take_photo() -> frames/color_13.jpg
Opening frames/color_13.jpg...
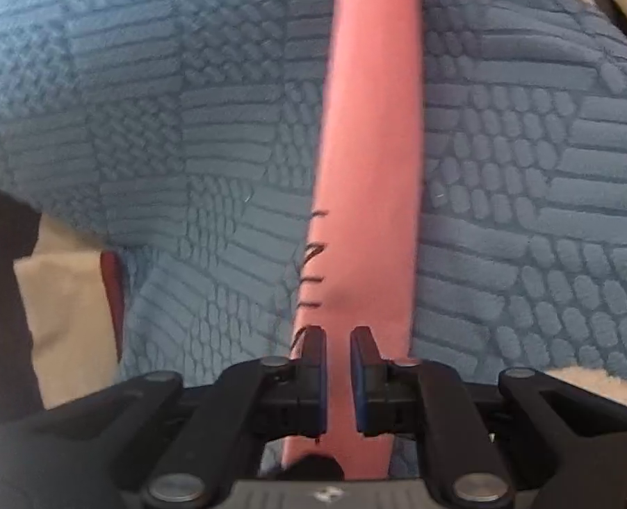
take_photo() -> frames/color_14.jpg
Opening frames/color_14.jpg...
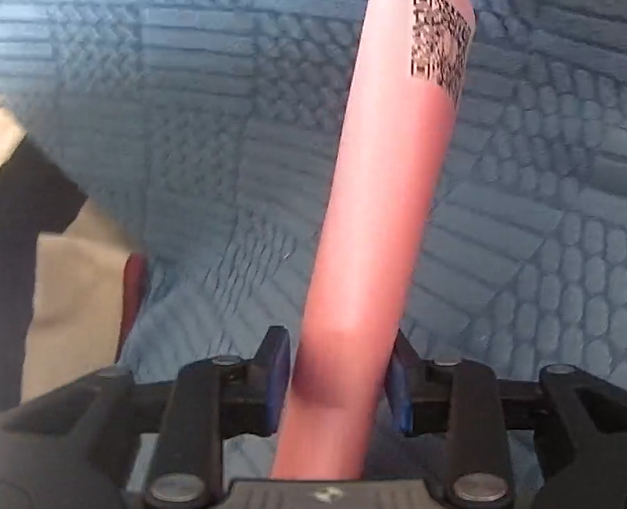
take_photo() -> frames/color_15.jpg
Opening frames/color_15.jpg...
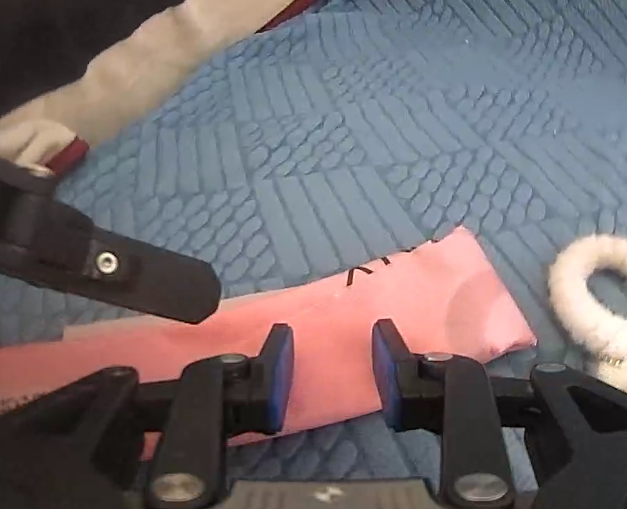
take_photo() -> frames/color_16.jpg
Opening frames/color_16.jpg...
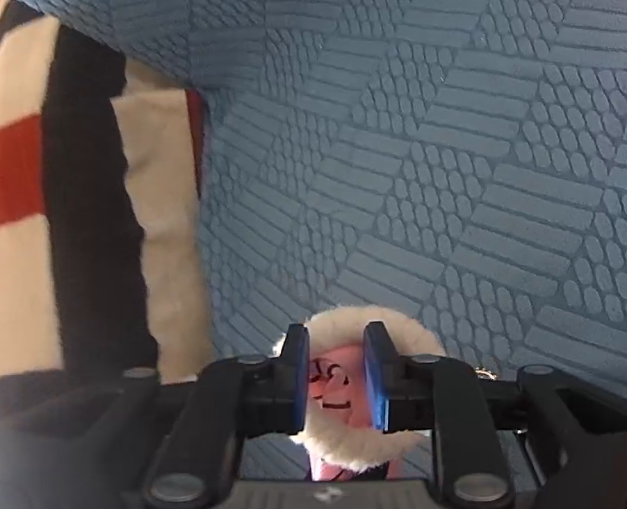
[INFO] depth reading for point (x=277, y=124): 35.9 centimeters
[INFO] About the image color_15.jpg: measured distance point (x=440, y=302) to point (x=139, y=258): 10.1 centimeters
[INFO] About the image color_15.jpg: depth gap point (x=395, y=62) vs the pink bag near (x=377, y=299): 12.4 centimeters
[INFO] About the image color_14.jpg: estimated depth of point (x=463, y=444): 6.6 centimeters
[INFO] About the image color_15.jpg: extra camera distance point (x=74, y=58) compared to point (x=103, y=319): 5.6 centimeters
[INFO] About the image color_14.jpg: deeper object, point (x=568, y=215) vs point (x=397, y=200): point (x=568, y=215)
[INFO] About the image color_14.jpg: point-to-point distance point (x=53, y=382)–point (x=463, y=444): 29.0 centimeters
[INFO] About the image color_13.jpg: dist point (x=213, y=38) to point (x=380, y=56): 11.5 centimeters
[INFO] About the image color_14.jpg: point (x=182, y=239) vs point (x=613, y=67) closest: point (x=613, y=67)
